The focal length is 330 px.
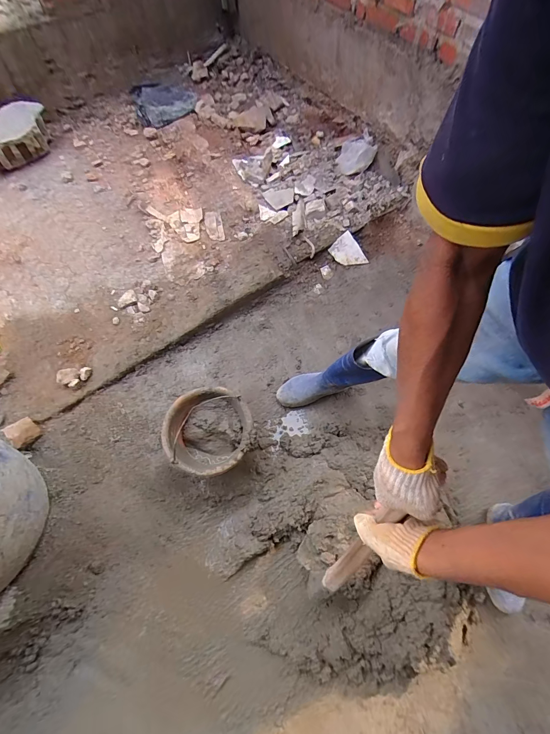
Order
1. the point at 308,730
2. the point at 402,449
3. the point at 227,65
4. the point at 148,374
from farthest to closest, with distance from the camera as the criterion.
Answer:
the point at 227,65 > the point at 148,374 > the point at 308,730 > the point at 402,449

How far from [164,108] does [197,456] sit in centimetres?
193.9

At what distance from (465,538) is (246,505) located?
2.471 ft

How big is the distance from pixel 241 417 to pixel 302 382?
0.775ft

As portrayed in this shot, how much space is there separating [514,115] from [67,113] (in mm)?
2664

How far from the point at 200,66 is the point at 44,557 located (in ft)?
8.296

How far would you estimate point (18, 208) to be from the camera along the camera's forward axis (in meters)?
1.611

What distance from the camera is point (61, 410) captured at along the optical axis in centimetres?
116.1

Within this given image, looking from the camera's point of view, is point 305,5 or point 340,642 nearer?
point 340,642

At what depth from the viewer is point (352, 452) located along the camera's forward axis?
98.4cm

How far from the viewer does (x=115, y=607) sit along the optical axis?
0.927m

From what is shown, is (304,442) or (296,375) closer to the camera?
(304,442)

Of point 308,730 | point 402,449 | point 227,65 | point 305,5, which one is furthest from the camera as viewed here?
point 227,65

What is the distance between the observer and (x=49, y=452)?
43.17 inches

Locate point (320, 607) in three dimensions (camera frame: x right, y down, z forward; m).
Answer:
(0.123, 0.657, 0.908)

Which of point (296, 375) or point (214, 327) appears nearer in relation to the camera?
point (296, 375)

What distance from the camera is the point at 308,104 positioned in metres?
1.688

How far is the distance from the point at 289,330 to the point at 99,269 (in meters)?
0.846

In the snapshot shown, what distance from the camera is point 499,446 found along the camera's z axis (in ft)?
3.470

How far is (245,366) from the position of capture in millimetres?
1210

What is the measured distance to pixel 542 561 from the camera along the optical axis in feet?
0.965

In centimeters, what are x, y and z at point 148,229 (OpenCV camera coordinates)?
(-56.2, -61.0, 147.6)

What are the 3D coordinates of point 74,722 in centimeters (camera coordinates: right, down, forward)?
(-50.6, 89.8, 84.0)
